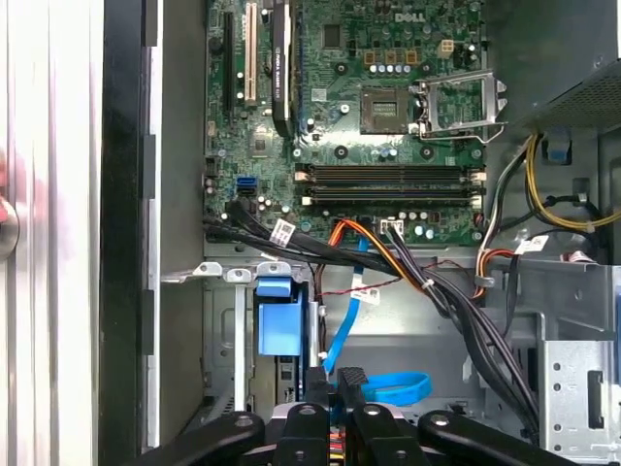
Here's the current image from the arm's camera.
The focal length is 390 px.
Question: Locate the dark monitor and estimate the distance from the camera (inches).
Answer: This photo doesn't show any dark monitor.

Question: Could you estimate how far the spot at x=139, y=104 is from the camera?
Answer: The spot at x=139, y=104 sits about 7.3 inches away.

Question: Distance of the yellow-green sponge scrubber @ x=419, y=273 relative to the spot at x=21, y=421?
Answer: I don't see the yellow-green sponge scrubber anywhere in the frame.

